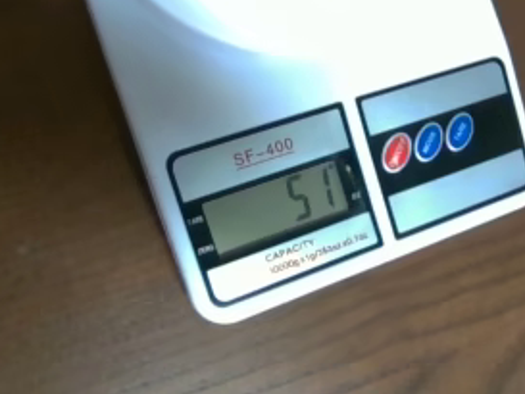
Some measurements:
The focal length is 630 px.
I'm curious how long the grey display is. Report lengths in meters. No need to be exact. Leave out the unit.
0.05

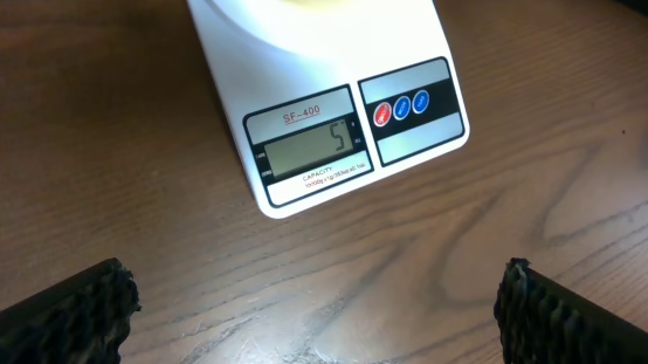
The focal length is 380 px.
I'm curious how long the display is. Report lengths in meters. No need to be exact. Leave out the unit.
0.05

